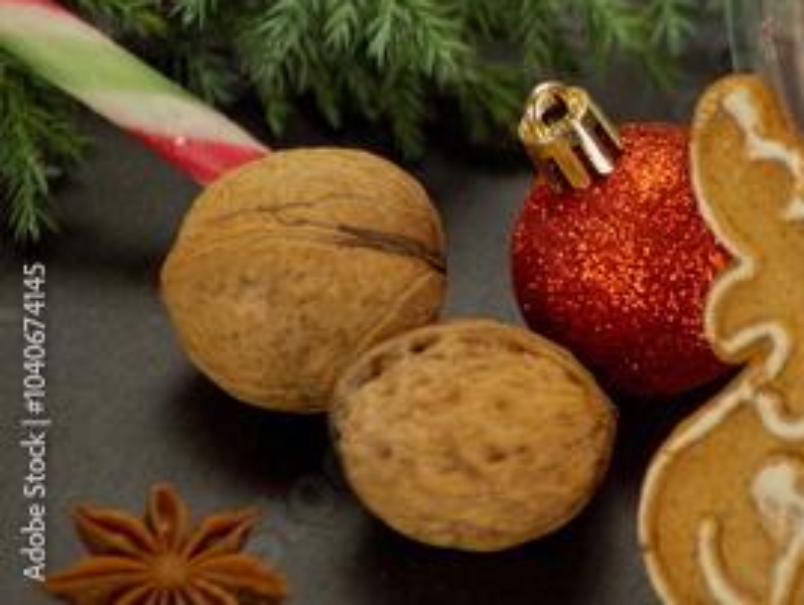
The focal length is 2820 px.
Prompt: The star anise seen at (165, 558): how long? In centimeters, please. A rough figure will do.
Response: 3 centimeters

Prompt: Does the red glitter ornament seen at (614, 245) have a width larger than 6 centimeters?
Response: no

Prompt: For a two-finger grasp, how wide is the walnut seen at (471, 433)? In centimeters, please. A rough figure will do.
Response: 3 centimeters

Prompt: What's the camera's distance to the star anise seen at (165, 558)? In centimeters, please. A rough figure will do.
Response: 34 centimeters

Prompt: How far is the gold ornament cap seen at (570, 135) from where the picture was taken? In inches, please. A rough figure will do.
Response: 14 inches

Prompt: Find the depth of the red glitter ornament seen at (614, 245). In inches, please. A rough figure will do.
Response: 14 inches

